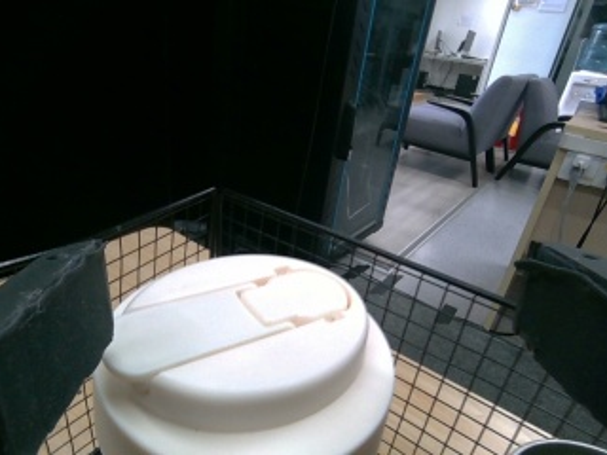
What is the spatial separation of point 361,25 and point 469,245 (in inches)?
51.03

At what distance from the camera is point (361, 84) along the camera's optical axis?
1.392m

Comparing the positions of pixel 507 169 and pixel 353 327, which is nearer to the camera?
pixel 353 327

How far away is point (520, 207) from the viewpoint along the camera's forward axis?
2.684 meters

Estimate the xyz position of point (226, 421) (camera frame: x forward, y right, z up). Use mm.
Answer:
(90, -17, -43)

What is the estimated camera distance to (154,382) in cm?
9.0

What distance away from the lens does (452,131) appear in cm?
303.0

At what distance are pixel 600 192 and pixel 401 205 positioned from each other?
130.1cm

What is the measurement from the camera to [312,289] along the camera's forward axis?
0.130 meters

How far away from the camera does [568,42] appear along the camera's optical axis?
154.13 inches

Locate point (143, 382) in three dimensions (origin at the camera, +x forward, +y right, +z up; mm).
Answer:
(91, -36, -35)

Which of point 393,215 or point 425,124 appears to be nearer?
point 393,215

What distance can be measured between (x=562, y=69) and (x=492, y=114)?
1.582 metres

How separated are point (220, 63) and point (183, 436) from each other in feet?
4.405

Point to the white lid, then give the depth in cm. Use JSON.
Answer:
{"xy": [243, 328], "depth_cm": 10.8}

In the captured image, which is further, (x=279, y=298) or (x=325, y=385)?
(x=279, y=298)

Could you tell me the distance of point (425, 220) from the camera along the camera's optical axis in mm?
2330

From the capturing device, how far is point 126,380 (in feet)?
0.294
